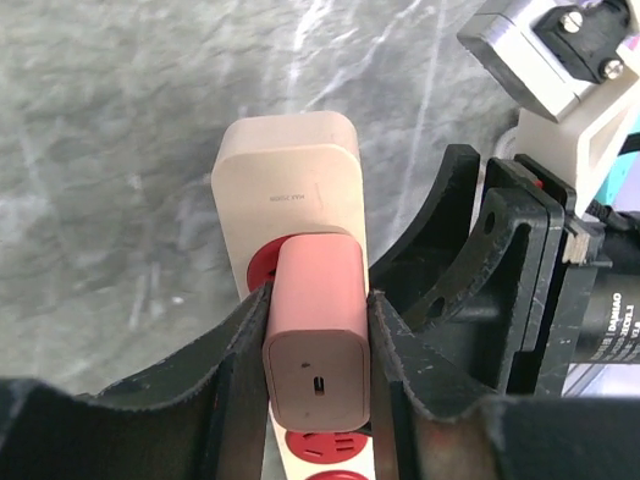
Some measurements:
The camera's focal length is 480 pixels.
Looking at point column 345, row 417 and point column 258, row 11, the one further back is point column 258, row 11.
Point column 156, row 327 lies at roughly 0.216 meters from the camera.
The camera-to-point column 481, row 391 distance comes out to 0.075 meters.
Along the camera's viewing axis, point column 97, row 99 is 0.183 meters out.
